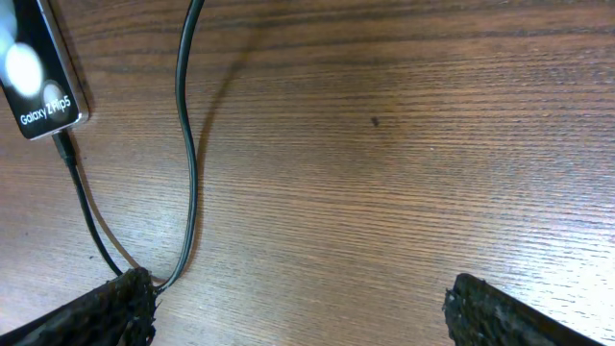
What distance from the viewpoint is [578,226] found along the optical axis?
0.128 metres

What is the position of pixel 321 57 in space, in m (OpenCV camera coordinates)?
(0.008, -0.055, 0.148)

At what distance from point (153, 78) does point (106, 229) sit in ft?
0.417

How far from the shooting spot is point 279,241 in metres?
0.183

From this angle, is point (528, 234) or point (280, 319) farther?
point (280, 319)

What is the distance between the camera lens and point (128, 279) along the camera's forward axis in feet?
0.272

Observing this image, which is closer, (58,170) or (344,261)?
(344,261)

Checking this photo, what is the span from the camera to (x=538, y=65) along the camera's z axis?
12.0 centimetres

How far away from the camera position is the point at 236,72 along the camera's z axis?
166 millimetres

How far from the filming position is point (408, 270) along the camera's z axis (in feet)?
0.523

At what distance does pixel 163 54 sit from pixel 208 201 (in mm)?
90

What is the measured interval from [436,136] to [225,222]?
13.0 cm

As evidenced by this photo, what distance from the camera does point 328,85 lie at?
0.494 feet

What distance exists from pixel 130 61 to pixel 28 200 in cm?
17.4

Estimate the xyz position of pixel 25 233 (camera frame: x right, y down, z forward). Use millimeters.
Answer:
(-250, 54, 277)

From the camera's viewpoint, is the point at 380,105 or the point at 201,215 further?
the point at 201,215

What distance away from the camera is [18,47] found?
20.9cm
